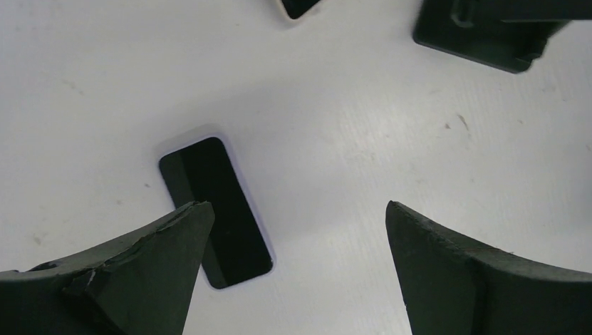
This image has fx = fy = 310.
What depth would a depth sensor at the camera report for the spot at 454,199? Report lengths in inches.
12.0 inches
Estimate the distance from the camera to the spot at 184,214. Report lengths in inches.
4.8 inches
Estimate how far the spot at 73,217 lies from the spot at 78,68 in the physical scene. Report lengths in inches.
6.0 inches
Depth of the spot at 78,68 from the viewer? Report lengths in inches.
12.0 inches
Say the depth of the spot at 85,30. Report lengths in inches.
11.9 inches
